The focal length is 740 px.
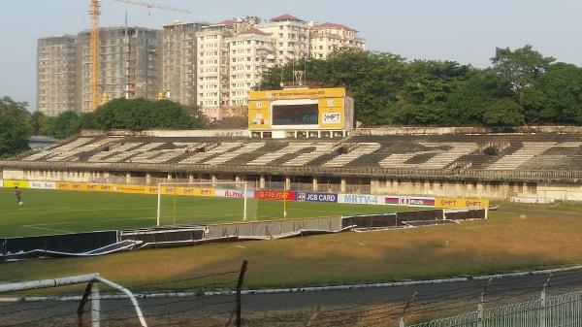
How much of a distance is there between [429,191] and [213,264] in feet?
165

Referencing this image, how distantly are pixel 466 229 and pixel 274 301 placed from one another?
26086 millimetres

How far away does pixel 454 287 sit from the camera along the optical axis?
24969 millimetres

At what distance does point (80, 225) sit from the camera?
47531 millimetres

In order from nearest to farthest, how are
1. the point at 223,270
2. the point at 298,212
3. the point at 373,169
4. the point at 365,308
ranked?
the point at 365,308 < the point at 223,270 < the point at 298,212 < the point at 373,169

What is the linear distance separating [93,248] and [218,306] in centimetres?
1439

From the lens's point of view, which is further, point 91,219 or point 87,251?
point 91,219

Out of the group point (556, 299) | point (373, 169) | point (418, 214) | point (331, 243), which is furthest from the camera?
point (373, 169)

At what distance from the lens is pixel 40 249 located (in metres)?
31.7

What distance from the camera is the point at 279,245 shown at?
37188mm

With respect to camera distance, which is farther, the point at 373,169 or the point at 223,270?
the point at 373,169

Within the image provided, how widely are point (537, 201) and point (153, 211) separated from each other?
115 ft

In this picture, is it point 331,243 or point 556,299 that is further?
point 331,243

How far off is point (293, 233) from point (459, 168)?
3960cm

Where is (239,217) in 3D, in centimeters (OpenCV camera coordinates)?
(-359, 375, 5097)

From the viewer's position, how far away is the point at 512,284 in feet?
82.5

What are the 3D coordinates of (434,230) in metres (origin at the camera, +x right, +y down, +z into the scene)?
(8.70, 4.07, 44.84)

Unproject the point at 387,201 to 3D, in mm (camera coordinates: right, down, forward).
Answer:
(9136, 3581, 69812)

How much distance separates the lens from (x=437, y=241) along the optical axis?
39438 mm

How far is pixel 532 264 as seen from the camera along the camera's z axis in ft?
102

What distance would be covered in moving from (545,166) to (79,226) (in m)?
45.5

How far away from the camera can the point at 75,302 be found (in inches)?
825

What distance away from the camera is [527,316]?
45.1ft
